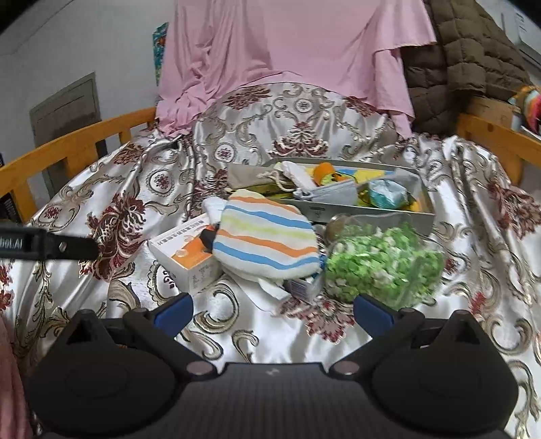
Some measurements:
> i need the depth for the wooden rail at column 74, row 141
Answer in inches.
18.0 inches.
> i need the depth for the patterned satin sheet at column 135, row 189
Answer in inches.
15.5 inches.
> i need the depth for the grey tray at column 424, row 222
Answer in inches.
12.3 inches.
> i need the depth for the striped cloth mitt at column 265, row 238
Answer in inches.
11.2 inches.
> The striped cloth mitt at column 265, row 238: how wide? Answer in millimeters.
118 millimeters.
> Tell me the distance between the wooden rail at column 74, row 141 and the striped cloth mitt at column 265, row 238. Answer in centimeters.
58.4 centimeters.
